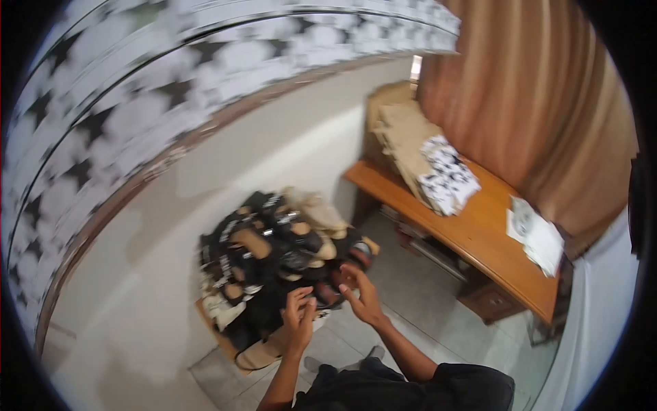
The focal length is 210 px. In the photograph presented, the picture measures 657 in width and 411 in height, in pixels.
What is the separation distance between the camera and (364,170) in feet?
3.703

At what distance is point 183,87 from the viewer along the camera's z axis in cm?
16.3

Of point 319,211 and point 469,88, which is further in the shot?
point 469,88

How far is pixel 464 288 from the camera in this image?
4.027 feet

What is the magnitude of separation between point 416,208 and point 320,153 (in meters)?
0.530

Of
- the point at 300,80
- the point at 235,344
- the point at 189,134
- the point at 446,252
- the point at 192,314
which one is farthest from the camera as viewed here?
the point at 446,252

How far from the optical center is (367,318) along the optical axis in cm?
39.4

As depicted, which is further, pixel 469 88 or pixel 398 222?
pixel 398 222

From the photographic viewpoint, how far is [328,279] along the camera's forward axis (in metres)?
0.748

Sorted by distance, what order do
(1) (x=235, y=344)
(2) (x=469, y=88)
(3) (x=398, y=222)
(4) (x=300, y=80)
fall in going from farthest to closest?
(3) (x=398, y=222)
(2) (x=469, y=88)
(1) (x=235, y=344)
(4) (x=300, y=80)

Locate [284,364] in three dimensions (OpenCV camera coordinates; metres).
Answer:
(-0.079, 0.326, 0.340)

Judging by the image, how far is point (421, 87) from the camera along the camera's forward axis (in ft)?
3.723

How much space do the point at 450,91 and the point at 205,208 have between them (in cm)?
142.0

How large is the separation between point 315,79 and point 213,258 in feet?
2.094

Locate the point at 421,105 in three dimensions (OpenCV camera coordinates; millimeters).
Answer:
(670, -683, 1196)

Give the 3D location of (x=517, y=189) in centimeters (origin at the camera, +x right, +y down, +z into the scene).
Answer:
(136.4, -12.1, 100.1)

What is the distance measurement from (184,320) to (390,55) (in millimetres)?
1199

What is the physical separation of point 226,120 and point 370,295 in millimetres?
411

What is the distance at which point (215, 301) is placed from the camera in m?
0.596

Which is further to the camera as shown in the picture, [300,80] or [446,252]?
[446,252]

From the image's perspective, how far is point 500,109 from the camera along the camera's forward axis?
808 mm

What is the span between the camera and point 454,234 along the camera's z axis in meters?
0.883

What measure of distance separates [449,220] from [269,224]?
2.764 feet
